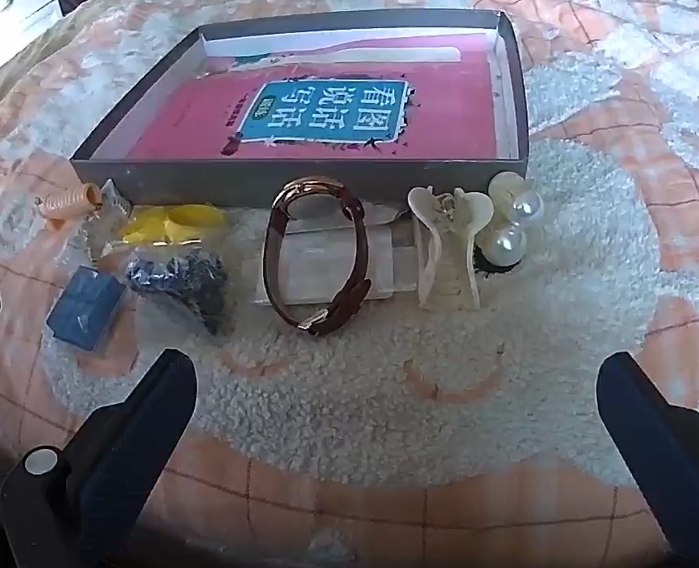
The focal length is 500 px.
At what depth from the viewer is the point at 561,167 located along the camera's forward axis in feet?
0.919

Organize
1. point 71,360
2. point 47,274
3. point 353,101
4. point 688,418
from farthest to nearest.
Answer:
point 353,101
point 47,274
point 71,360
point 688,418

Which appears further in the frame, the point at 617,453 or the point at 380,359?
the point at 380,359

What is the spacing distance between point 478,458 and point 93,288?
20.9cm

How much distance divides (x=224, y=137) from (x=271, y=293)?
0.176 meters

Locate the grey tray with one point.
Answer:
[289,174]

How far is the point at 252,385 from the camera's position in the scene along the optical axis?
0.218 m

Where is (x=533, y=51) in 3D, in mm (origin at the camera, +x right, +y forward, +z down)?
(161, 379, -203)

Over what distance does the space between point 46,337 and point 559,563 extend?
28.8 cm

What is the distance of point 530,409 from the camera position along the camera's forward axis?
19.0 centimetres

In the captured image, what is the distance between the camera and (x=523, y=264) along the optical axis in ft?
0.793

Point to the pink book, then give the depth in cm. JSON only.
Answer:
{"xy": [450, 110], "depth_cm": 33.9}

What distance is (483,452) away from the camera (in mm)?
185

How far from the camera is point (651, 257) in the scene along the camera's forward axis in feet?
0.708

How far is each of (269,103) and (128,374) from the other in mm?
238

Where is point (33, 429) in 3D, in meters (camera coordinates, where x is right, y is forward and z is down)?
(-0.184, 0.236, 0.089)

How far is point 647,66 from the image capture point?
0.353 m

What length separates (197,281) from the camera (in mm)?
227

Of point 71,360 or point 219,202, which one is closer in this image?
point 71,360
